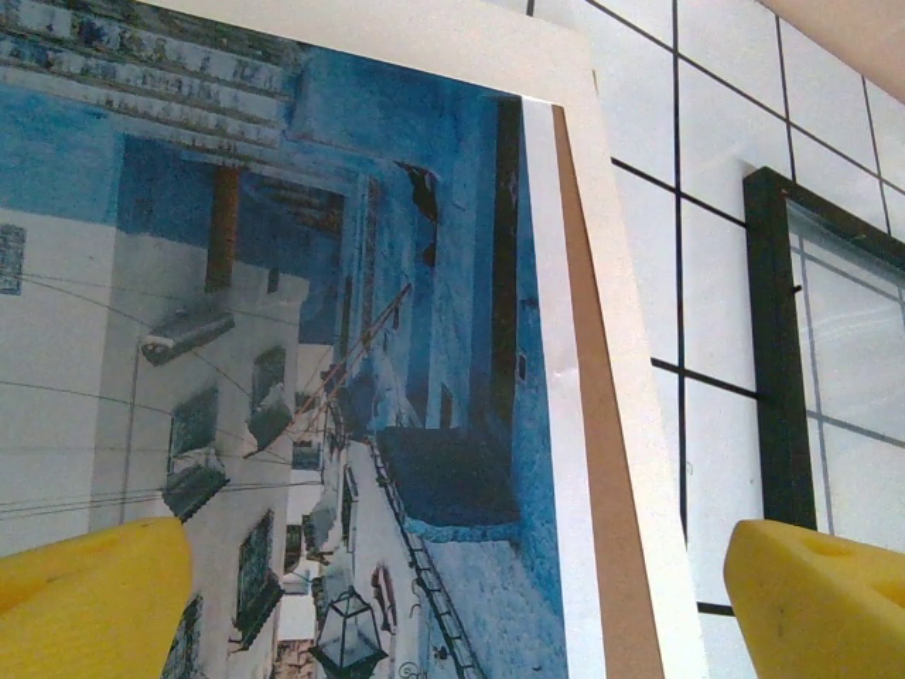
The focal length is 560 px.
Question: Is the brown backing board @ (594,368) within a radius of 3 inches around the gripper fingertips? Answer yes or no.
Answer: no

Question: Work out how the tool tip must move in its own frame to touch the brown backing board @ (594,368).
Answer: right by 2.3 inches, down by 1.6 inches and forward by 5.4 inches

